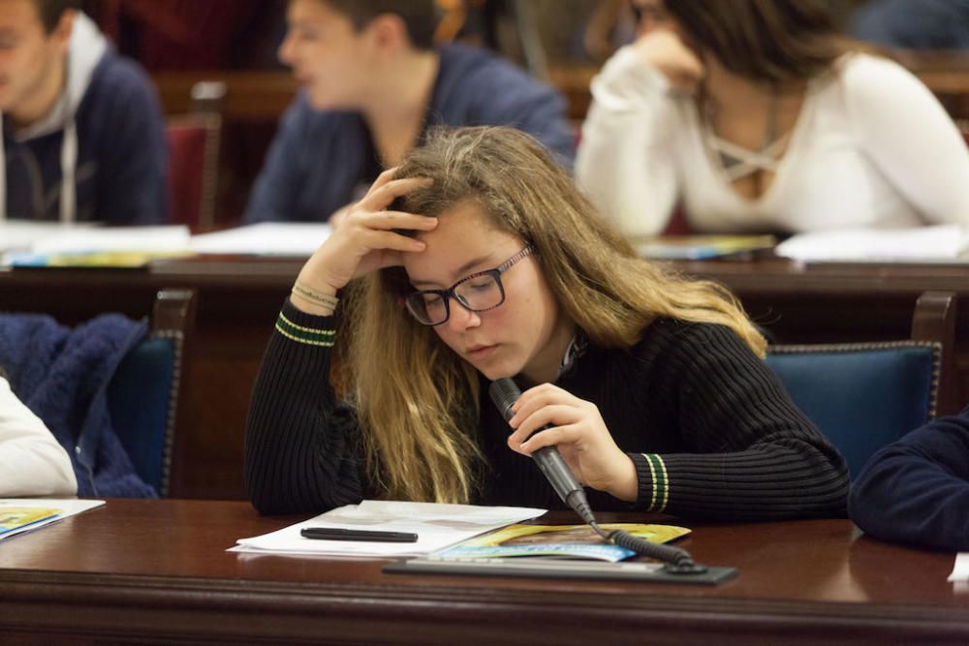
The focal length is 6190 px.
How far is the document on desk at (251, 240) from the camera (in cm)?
970.2
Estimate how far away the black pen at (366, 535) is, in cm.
799.4
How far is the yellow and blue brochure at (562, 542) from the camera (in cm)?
792.2
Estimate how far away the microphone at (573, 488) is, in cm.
796.9
